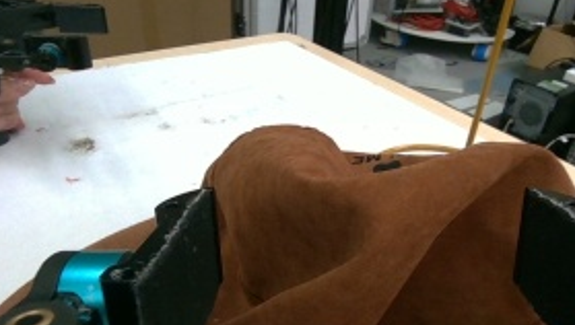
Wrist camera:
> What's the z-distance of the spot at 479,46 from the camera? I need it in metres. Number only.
2.723
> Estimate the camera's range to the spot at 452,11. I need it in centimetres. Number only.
274.1
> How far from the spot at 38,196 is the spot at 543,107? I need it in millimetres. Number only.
1469
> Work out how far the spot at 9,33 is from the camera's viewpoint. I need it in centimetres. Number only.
38.4
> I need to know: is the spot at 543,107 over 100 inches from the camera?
nope
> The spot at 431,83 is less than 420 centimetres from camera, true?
yep
